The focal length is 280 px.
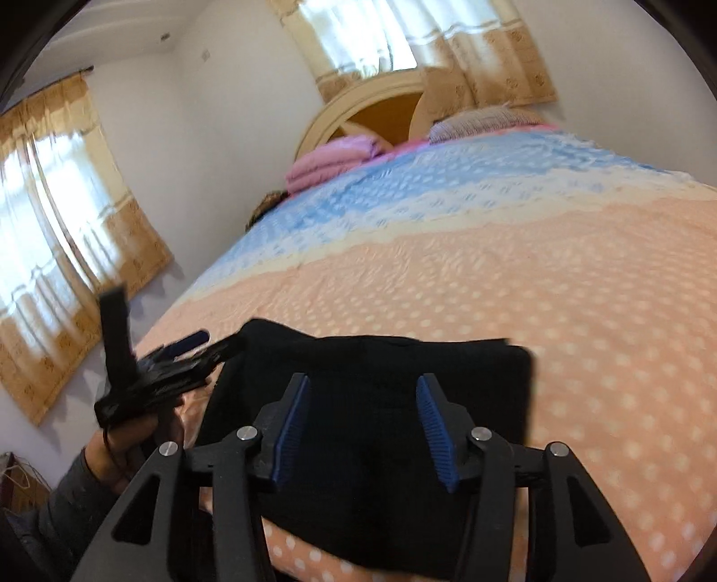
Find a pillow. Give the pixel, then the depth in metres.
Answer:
[484,118], 1.153 metres

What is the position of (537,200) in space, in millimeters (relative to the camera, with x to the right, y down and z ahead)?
(289, -177, 359)

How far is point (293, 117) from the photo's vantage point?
1.732 m

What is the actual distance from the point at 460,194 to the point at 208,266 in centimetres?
208.8

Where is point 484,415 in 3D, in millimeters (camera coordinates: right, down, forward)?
(74, 64, 144)

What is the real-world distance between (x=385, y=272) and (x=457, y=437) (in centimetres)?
30.6

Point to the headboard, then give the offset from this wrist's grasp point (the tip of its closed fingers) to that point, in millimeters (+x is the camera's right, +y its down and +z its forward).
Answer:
(381,98), offset (134, -1450, 1332)

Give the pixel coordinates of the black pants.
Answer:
[372,430]

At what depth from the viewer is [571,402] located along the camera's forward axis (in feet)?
0.420

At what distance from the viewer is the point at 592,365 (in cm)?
13.4

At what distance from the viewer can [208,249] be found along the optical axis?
200.0 cm

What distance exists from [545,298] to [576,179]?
37.7cm

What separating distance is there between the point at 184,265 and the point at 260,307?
1807 millimetres

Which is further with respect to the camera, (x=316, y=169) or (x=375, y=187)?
(x=316, y=169)

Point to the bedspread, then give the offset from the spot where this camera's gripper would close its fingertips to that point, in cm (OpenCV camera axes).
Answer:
[560, 277], offset (18.3, -6.5, 7.6)

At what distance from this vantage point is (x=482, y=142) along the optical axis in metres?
0.915

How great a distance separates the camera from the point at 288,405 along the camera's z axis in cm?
9.3

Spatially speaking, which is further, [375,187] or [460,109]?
[460,109]

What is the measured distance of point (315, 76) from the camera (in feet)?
4.806

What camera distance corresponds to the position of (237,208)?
227.5cm
